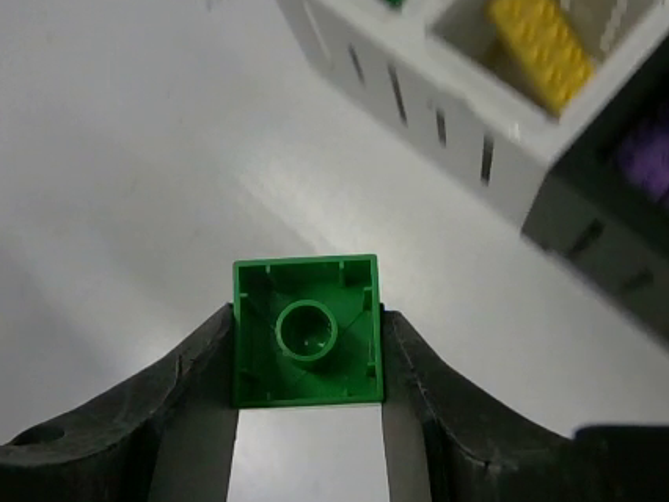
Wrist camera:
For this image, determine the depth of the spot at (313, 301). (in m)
0.131 m

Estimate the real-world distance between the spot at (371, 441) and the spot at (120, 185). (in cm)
25.6 cm

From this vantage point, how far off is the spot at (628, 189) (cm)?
25.7 cm

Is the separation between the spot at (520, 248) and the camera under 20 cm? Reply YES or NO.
NO

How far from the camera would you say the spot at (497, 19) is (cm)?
32.1 cm

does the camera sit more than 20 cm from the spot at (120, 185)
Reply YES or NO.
YES

